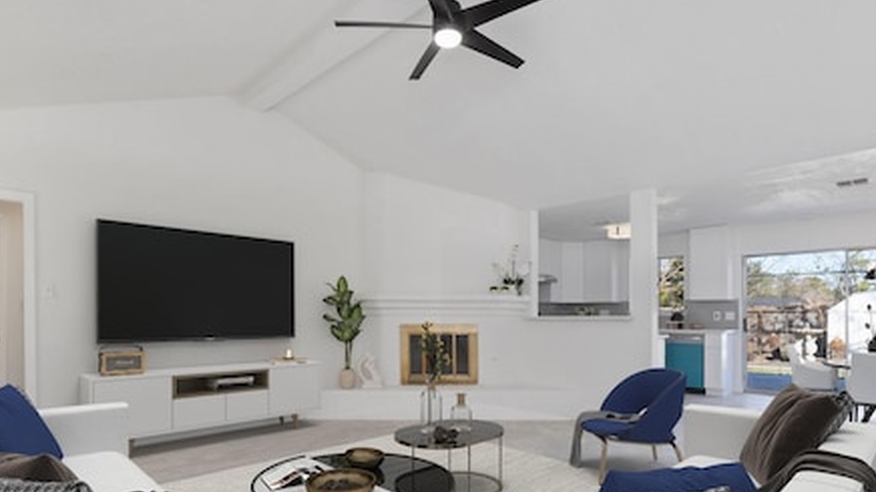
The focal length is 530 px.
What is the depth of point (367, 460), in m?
2.736
